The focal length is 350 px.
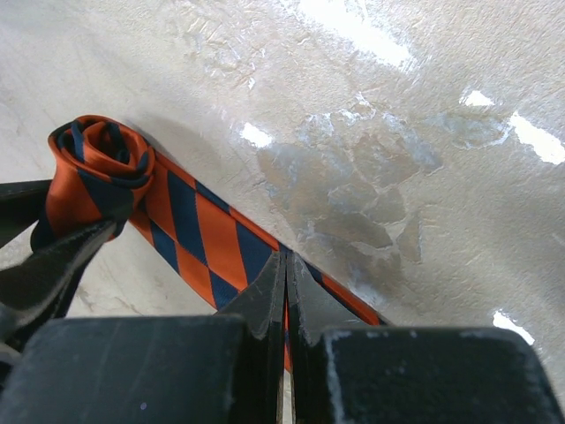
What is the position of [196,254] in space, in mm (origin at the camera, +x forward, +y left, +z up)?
(209, 56, -23)

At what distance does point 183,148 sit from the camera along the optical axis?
0.209 m

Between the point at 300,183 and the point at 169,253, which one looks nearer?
the point at 300,183

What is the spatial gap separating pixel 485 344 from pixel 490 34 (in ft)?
0.464

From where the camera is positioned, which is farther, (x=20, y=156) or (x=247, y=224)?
(x=20, y=156)

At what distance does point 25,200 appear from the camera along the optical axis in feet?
0.526

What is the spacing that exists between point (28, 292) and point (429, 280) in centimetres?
15.8

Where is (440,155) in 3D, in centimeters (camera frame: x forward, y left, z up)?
(14.8, -6.4, 2.7)

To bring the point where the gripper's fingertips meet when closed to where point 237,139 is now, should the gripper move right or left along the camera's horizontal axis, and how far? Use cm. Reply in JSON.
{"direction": "left", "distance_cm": 2.7}

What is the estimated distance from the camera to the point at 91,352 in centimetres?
3.2

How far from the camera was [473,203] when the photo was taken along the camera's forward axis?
0.146 metres

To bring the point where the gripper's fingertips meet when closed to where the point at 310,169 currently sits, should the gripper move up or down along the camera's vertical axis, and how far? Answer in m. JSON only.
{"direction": "up", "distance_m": 0.042}

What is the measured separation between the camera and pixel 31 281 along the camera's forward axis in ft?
0.389

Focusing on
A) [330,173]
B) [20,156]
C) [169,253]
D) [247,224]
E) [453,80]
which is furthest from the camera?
[20,156]

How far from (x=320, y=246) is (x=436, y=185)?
0.064 m

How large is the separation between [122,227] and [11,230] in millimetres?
52

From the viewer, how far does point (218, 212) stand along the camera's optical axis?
0.201 m

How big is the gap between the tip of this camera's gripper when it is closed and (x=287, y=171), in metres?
0.053

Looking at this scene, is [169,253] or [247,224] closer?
[247,224]

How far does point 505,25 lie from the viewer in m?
0.129

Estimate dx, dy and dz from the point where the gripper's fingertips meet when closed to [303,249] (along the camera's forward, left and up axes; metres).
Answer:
(0.037, -0.009, 0.001)

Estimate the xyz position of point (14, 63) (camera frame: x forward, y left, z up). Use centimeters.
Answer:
(26.4, 21.1, 11.8)

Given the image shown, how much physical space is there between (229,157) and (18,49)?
0.670 feet

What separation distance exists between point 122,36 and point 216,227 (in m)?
0.133

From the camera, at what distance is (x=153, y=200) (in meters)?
0.216

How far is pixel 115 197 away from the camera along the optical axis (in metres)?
0.178

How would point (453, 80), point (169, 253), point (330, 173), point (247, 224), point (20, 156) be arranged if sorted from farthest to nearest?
point (20, 156), point (169, 253), point (247, 224), point (330, 173), point (453, 80)
